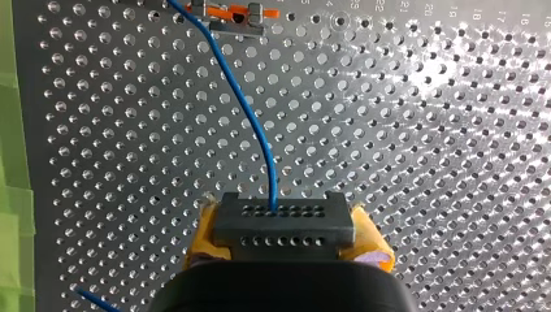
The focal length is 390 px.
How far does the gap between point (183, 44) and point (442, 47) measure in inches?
8.42

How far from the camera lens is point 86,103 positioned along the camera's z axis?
0.337m

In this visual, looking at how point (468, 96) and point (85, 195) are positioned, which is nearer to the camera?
point (468, 96)

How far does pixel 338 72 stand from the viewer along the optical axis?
33.1cm

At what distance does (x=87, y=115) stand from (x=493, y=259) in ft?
1.318

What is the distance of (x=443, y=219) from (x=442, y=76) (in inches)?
5.26

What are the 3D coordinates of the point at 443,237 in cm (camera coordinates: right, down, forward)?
(16.0, 6.8, 37.8)

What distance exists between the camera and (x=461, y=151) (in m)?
0.352

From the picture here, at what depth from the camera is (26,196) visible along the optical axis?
362 mm

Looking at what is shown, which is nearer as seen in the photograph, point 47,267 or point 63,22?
point 63,22

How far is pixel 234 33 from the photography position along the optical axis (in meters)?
0.315

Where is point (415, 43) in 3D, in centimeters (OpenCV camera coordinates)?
(11.4, -10.2, 32.4)

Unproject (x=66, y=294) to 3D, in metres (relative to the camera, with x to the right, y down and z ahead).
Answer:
(-0.212, 0.129, 0.396)

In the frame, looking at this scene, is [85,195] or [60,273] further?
[60,273]

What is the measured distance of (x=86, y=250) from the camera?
0.379m

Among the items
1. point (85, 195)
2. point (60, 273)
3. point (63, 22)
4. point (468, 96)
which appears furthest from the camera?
point (60, 273)

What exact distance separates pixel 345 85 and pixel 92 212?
260 millimetres

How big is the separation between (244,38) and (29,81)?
18.6 centimetres

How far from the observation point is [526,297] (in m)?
0.398

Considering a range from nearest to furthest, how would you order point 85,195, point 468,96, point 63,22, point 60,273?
point 63,22 → point 468,96 → point 85,195 → point 60,273

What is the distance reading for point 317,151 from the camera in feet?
1.152

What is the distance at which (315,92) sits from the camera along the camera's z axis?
1.101 ft

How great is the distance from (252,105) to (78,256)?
22.5 centimetres
